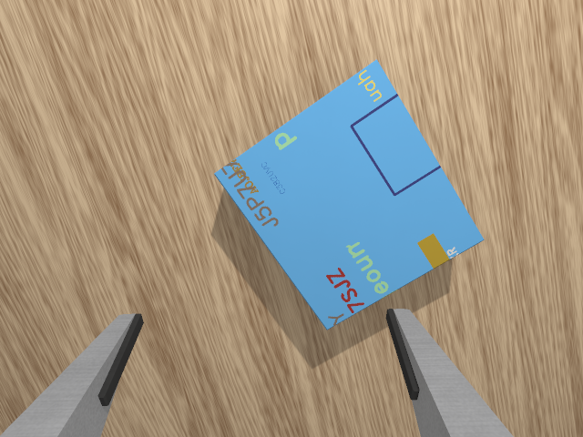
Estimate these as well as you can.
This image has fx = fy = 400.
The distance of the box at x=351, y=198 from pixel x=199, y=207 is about 12.0cm.
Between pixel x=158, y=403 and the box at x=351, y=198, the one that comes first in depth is the box at x=351, y=198.
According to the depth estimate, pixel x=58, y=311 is 32.6cm from the camera.
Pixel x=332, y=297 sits 25.6cm from the camera.
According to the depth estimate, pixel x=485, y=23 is 25.7cm from the camera.
